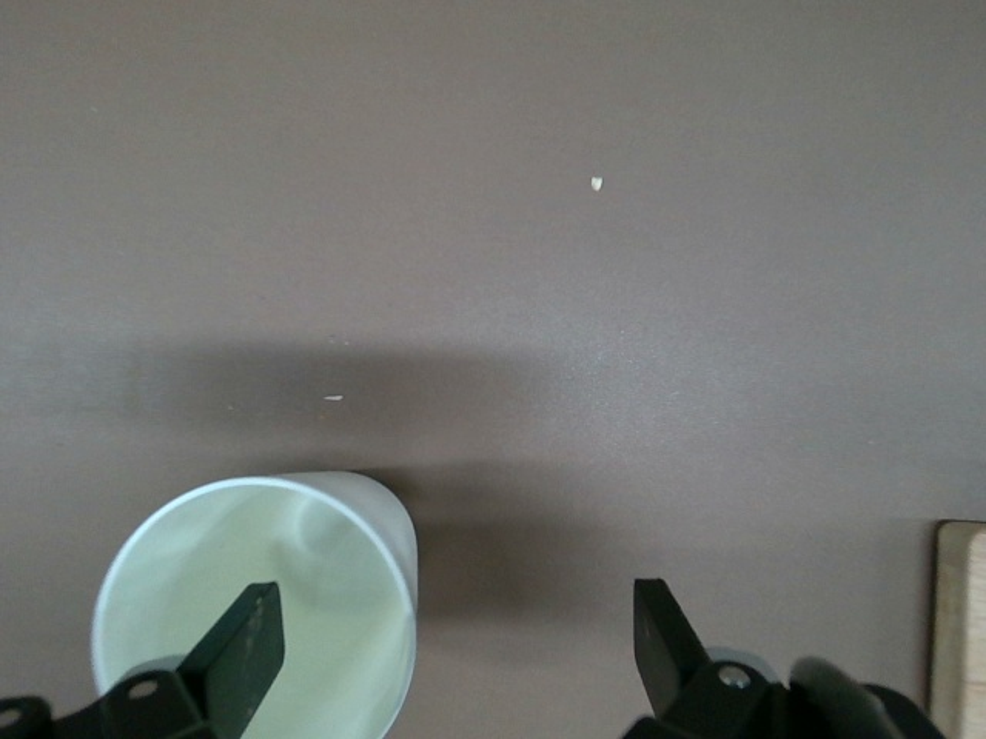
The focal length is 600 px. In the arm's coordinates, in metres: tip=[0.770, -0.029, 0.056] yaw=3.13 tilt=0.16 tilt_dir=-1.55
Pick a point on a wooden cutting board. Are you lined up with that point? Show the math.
Wooden cutting board: pixel (960, 578)
Where the gripper would land: (466, 541)
Gap right in the picture: about 0.172 m
Gap up in the picture: about -0.014 m
Picture right, in the arm's axes = (cos(yaw), sin(yaw)) = (cos(3.13), sin(3.13)) = (-1.000, 0.012)
Picture up, in the arm's axes = (-sin(yaw), cos(yaw)) = (-0.012, -1.000)
Move = gap right * picture right + gap up * picture up = 0.172 * (-1.000, 0.012) + (-0.014) * (-0.012, -1.000) = (-0.172, 0.016) m
Goal = tip + move = (0.770, -0.029) + (-0.172, 0.016) = (0.598, -0.013) m
Distance to move = sqrt((-0.172)^2 + 0.016^2) = 0.173 m
Lined up (within 0.02 m)? 0.173 >= 0.02, so no
